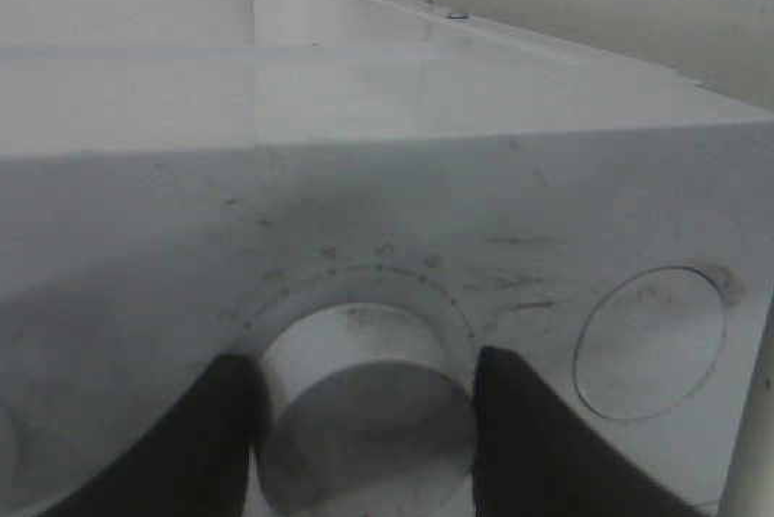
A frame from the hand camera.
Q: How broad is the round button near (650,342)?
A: 3.5 centimeters
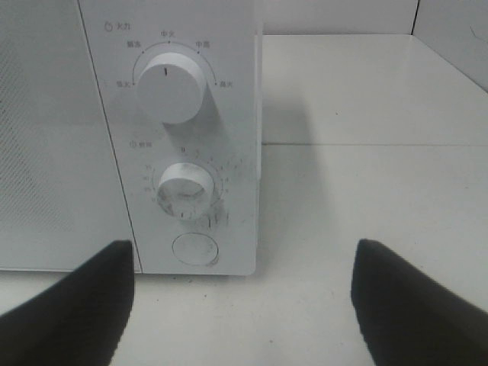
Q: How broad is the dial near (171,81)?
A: 3.6 centimeters
